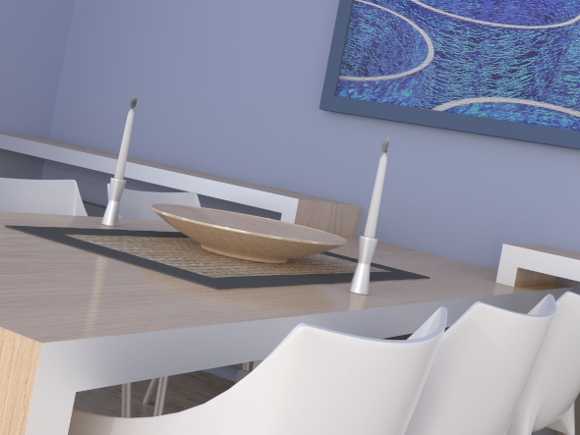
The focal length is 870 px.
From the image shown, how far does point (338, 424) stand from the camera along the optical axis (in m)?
1.12

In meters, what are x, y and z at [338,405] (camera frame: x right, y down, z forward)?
(0.06, 0.23, 1.11)

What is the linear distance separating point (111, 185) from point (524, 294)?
1221 mm

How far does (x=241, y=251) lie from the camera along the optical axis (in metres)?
2.06

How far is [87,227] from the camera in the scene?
2192mm

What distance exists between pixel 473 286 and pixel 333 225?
0.95 meters

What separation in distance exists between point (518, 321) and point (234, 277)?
0.57 metres

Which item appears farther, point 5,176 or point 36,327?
point 5,176

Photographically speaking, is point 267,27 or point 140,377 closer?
point 140,377

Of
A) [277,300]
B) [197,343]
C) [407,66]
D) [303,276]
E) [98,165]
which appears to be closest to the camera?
[197,343]

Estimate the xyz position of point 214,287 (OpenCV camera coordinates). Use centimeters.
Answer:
(-14, 13, 163)

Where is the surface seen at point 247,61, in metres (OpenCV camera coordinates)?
(-0.19, -0.69, 3.81)

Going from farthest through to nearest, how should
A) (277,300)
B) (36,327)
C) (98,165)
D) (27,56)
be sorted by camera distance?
(27,56) > (98,165) > (277,300) > (36,327)

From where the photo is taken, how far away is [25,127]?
4.32 m

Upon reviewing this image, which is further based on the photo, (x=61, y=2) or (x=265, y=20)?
(x=61, y=2)

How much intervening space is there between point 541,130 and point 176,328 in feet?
6.89

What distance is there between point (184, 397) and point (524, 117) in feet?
5.45

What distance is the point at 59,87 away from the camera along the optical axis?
14.6ft

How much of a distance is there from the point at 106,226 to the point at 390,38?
5.07 ft

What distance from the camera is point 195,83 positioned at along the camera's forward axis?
396 cm

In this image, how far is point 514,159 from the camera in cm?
313

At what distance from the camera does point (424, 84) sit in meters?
3.26

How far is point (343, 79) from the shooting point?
3459 millimetres
